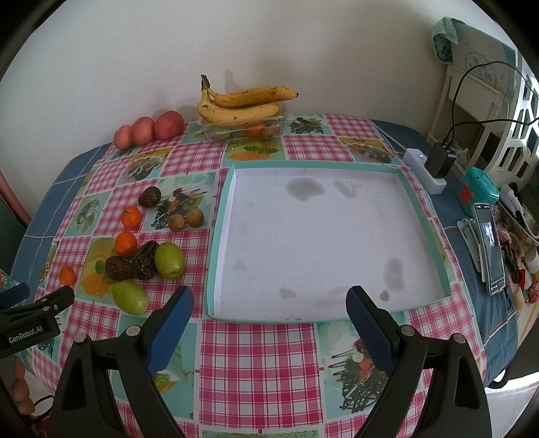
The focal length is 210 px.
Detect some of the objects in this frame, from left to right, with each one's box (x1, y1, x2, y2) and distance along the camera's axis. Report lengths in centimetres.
dark brown dried fruit: [105, 256, 136, 281], 21.9 cm
green fruit: [112, 281, 149, 315], 19.1 cm
small brown round fruit: [113, 125, 133, 150], 42.4 cm
small brown round fruit: [132, 117, 155, 146], 41.5 cm
dark brown dried fruit: [133, 241, 159, 280], 21.6 cm
dark brown dried fruit: [138, 186, 161, 208], 29.5 cm
green fruit: [154, 242, 185, 279], 22.0 cm
small brown round fruit: [155, 111, 184, 140], 41.7 cm
small brown round fruit: [168, 214, 185, 232], 26.7 cm
small brown round fruit: [185, 208, 204, 227], 27.1 cm
yellow banana: [197, 75, 279, 123], 35.4 cm
clear plastic container: [198, 103, 287, 140], 37.3 cm
white tray: [207, 160, 450, 322], 26.4 cm
yellow banana: [208, 87, 298, 108], 37.0 cm
green fruit: [211, 132, 230, 140], 40.6 cm
small brown round fruit: [260, 128, 275, 139], 39.5 cm
white power strip: [403, 149, 446, 195], 33.8 cm

